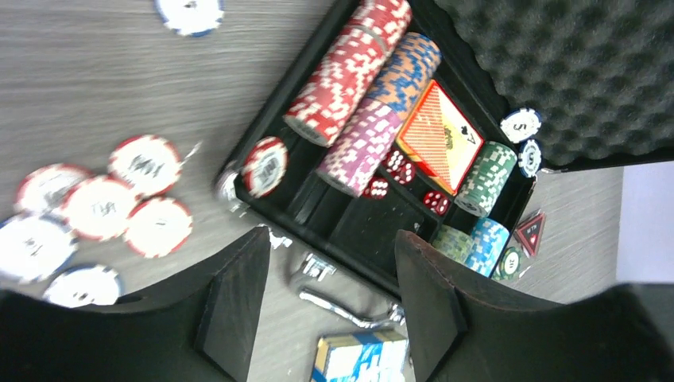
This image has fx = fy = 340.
Query: How far into the scene is the point at (278,195), counting from the camera?
A. 10.0 inches
B. 21.3 inches
Result: A
Query: I want to know how far the point at (222,167) is from the point at (286,340).
A. 21.3 inches
B. 6.3 inches
C. 11.5 inches
Result: B
Query: Compare the depth of the point at (256,208) and the point at (412,29); which is closer to the camera?
A. the point at (256,208)
B. the point at (412,29)
Result: A
Query: In terms of distance to the camera, which is greater: the point at (222,167) or the point at (443,66)?
A. the point at (222,167)
B. the point at (443,66)
Result: B
Query: From the camera's point of view, which is nearer: the point at (286,340) or the point at (33,83)?
A. the point at (33,83)
B. the point at (286,340)
Result: A
